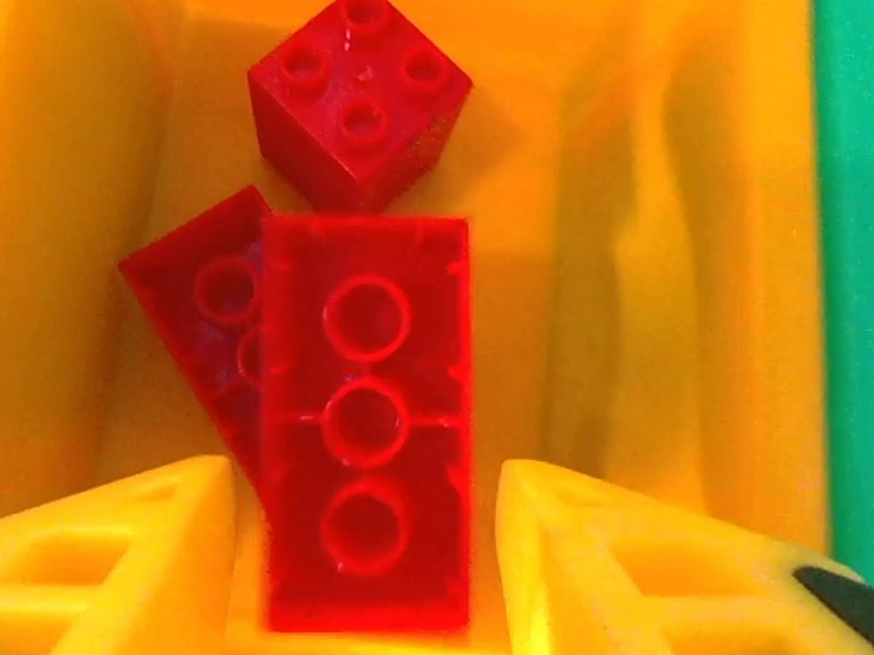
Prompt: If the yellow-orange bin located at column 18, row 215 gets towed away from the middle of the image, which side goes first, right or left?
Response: Left

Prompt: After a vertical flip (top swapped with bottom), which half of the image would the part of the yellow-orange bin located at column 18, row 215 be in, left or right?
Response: Left

